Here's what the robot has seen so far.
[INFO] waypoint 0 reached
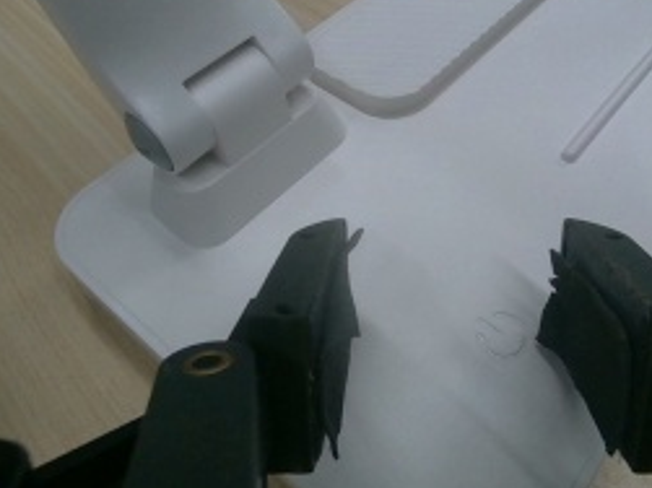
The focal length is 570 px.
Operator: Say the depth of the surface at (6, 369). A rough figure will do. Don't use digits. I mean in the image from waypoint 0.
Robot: fourteen centimetres
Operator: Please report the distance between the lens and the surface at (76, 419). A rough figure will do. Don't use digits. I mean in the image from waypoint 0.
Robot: thirteen centimetres
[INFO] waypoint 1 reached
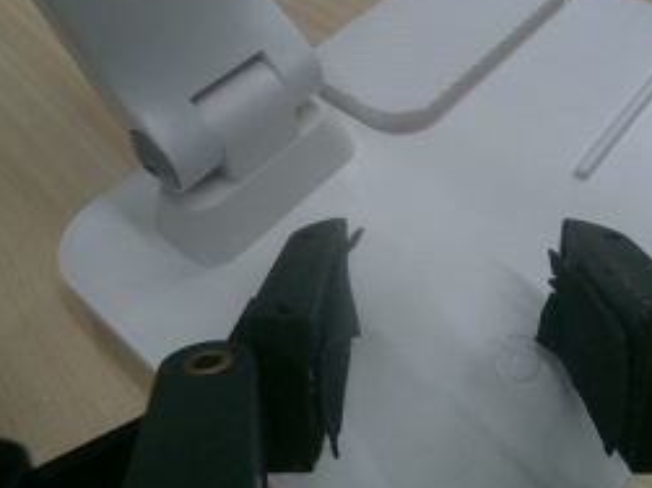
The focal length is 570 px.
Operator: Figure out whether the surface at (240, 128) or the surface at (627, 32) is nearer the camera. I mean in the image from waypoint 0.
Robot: the surface at (240, 128)
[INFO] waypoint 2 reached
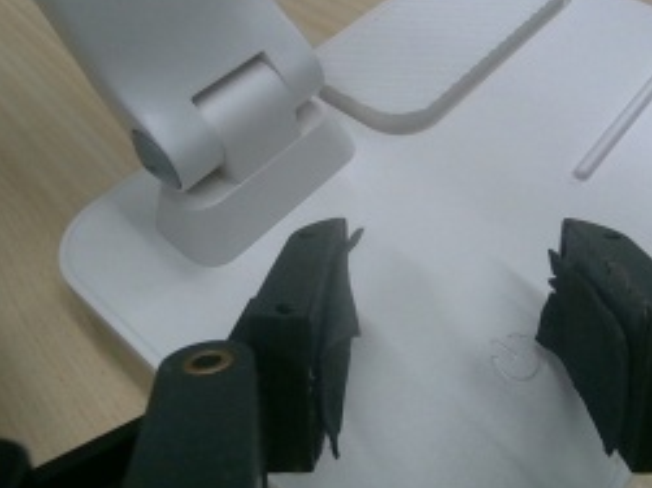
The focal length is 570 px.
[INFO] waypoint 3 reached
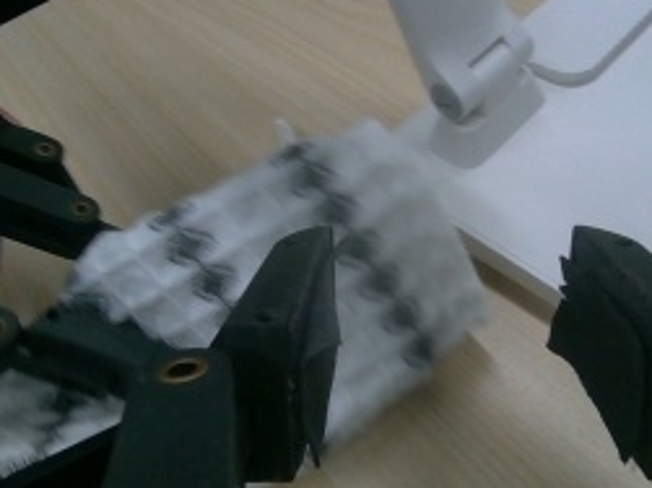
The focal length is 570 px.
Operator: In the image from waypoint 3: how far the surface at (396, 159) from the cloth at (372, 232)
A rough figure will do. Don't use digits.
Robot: two centimetres
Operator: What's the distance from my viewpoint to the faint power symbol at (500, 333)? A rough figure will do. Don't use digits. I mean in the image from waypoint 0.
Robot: eleven centimetres
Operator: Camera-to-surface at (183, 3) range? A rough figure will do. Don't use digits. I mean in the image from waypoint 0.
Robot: eleven centimetres
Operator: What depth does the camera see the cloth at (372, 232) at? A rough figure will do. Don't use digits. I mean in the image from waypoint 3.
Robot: fifteen centimetres
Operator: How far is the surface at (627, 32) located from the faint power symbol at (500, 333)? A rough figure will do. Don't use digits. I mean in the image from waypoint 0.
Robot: eleven centimetres
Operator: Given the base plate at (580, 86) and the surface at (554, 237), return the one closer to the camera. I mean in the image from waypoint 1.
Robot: the surface at (554, 237)
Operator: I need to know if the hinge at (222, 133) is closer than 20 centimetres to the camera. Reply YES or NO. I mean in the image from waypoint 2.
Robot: YES
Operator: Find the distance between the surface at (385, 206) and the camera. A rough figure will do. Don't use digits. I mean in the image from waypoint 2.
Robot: thirteen centimetres
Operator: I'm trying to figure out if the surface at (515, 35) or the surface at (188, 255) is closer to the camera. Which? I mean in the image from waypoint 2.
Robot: the surface at (188, 255)
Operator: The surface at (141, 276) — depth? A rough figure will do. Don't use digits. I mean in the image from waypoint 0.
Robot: twelve centimetres
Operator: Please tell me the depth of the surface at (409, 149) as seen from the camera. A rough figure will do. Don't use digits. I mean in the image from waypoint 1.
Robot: fourteen centimetres
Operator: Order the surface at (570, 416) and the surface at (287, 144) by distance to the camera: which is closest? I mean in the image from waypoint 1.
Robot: the surface at (570, 416)
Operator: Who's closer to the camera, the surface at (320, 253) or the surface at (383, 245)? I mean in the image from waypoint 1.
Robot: the surface at (320, 253)
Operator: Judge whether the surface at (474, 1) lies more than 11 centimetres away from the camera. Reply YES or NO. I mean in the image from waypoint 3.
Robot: YES
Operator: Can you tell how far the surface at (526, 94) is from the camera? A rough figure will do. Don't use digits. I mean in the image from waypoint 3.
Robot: nineteen centimetres
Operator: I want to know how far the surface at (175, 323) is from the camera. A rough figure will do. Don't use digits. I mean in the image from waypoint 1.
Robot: twelve centimetres
